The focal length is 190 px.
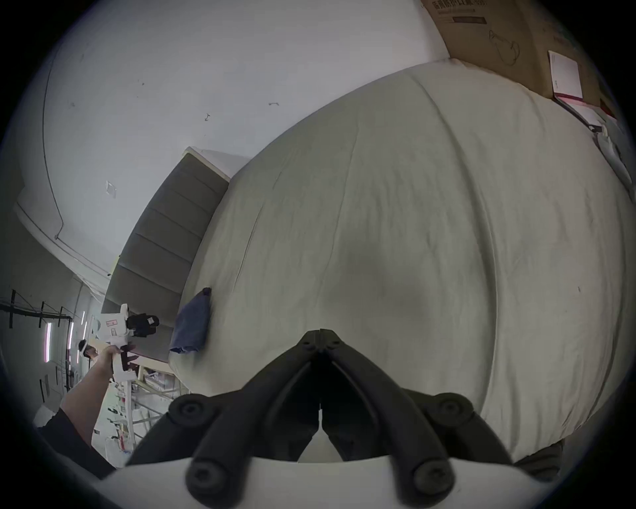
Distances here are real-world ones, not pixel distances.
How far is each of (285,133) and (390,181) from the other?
833 millimetres

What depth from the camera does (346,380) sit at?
70 millimetres

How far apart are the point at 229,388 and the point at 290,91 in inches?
45.01

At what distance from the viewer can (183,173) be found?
0.838 metres

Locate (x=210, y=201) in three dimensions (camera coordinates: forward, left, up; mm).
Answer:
(963, 634, 313)

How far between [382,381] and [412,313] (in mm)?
146

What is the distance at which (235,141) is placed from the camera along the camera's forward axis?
92.0 cm

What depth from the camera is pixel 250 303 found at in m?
0.360

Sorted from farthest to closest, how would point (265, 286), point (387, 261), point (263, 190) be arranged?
point (263, 190) > point (265, 286) > point (387, 261)

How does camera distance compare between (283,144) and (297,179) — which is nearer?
(297,179)

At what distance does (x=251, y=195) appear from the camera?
64.9 centimetres

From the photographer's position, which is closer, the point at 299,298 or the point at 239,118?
the point at 299,298

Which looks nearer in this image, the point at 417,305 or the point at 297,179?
the point at 417,305

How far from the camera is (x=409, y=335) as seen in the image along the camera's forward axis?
0.570 ft

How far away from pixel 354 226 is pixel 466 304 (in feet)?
0.629

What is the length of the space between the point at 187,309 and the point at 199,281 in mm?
189

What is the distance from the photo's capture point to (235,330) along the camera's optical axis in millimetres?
355

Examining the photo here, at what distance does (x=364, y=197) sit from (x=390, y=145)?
0.476 feet

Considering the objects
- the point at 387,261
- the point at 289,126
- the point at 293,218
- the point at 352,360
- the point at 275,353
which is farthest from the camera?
the point at 289,126

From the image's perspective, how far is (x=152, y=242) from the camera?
640 mm

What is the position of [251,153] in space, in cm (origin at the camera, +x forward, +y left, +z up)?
(100.1, 40.7, 62.1)

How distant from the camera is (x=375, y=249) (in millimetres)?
248

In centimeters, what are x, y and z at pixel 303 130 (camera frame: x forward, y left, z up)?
(69.2, 6.2, 53.5)
